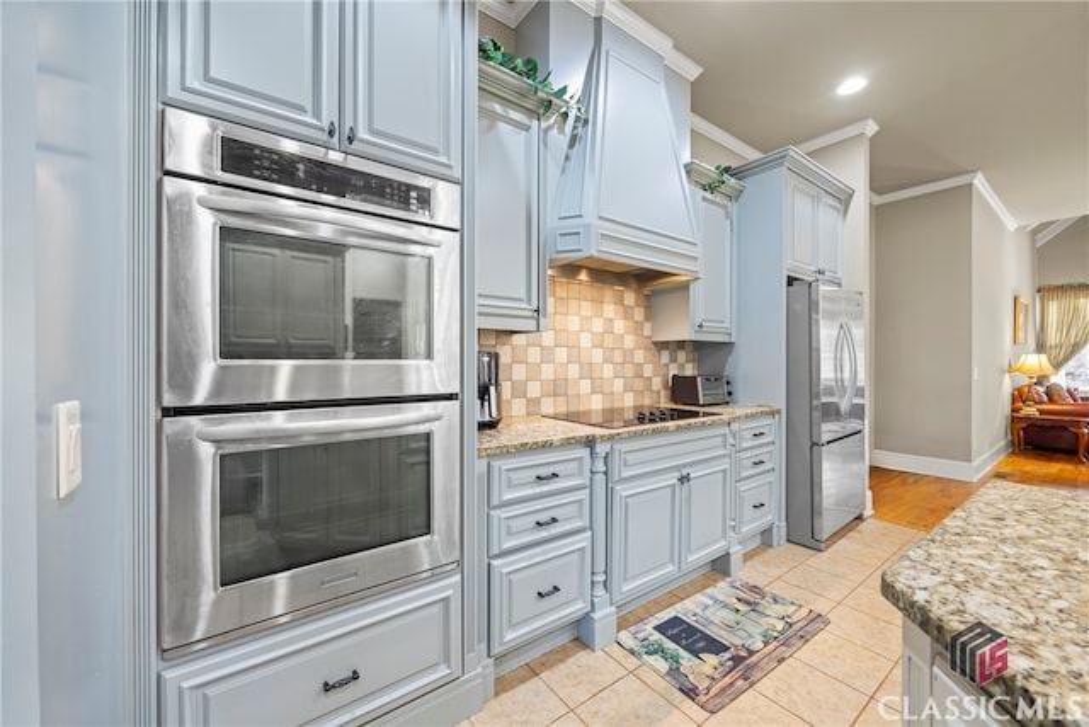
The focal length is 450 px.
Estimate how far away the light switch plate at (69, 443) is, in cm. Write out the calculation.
Endpoints: (66, 401), (69, 495)
Actual size: about 14.4 cm
Size in pixels = sqrt((69 - 66)^2 + (495 - 401)^2) = 94 px
Depth = focal length * actual size / size in pixels = 450 * 14.4 / 94 = 68.9 cm
